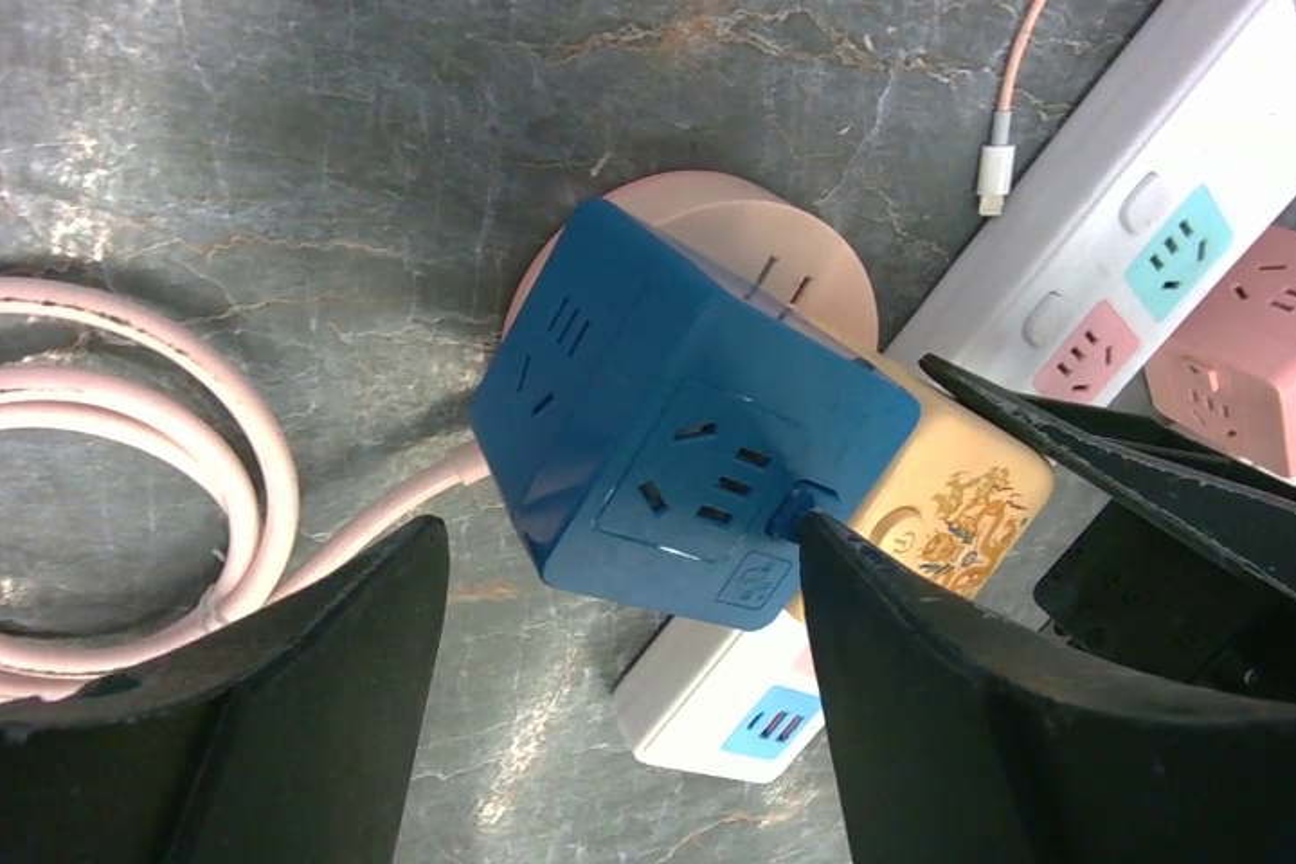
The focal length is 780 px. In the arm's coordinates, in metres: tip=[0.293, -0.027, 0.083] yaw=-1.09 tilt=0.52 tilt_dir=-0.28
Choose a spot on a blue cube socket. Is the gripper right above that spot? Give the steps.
Blue cube socket: at (677, 418)
Where the gripper would land: (619, 531)
Error right in the picture ≈ 0.007 m
Error up in the picture ≈ 0.028 m
Picture right, in the arm's axes = (cos(yaw), sin(yaw)) = (cos(-1.09), sin(-1.09)) = (0.462, -0.887)
Picture up, in the arm's axes = (-sin(yaw), cos(yaw)) = (0.887, 0.462)
Move = error right × picture right + error up × picture up = 0.007 × (0.462, -0.887) + 0.028 × (0.887, 0.462) = (0.028, 0.007) m
New position = tip + move = (0.293, -0.027) + (0.028, 0.007) = (0.321, -0.020) m
Length of the move = √(0.028² + 0.007²) = 0.029 m
Lined up (within 0.02 m)? 0.029 ≥ 0.02, so no
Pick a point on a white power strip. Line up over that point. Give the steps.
White power strip: at (1197, 135)
Where the gripper would land: (619, 531)
Error right in the picture ≈ 0.195 m
Error up in the picture ≈ 0.054 m
Picture right, in the arm's axes = (cos(yaw), sin(yaw)) = (cos(-1.09), sin(-1.09)) = (0.462, -0.887)
Picture up, in the arm's axes = (-sin(yaw), cos(yaw)) = (0.887, 0.462)
Move = error right × picture right + error up × picture up = 0.195 × (0.462, -0.887) + 0.054 × (0.887, 0.462) = (0.138, -0.148) m
New position = tip + move = (0.293, -0.027) + (0.138, -0.148) = (0.431, -0.175) m
Length of the move = √(0.138² + (-0.148)²) = 0.202 m
Lined up already (within 0.02 m)? 0.202 ≥ 0.02, so no
